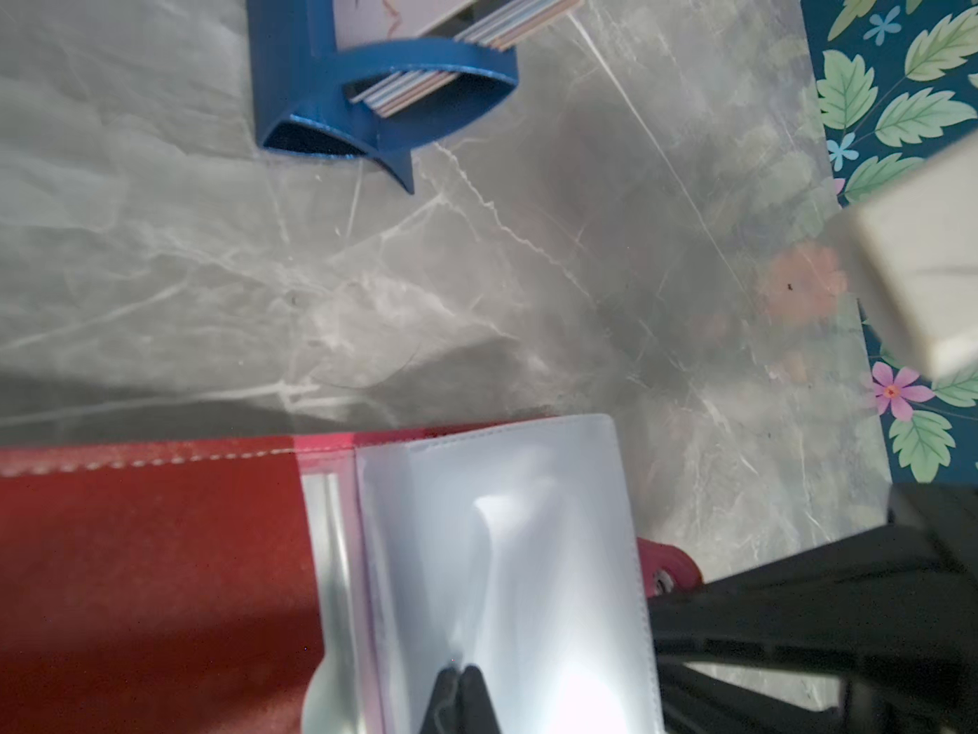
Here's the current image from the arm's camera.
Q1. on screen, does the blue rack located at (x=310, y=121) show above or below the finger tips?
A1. above

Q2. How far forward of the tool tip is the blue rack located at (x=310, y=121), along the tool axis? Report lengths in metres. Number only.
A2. 0.058

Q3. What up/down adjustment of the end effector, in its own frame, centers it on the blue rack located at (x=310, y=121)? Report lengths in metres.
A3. up by 0.097

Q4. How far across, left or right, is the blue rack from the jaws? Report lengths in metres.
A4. left by 0.036

